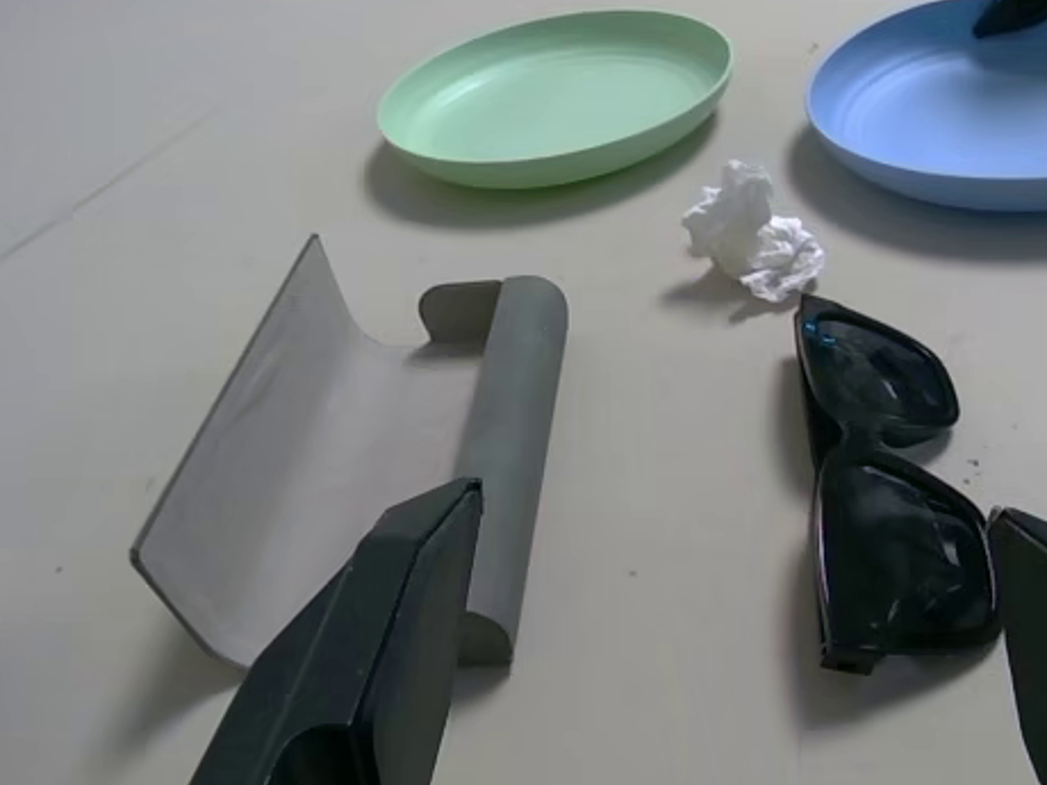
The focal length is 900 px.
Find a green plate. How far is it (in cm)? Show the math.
Position in the image: (567, 98)
Edges: (390, 142), (732, 56)
Size in the image = √((732 − 390)² + (142 − 56)²) = 353 px
Physical size ≈ 18.8 cm
Depth = focal length × physical size / size in the image = 900 × 18.8 / 353 = 47.9 cm
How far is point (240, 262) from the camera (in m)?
0.440
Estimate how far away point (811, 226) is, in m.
0.393
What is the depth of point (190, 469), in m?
0.246
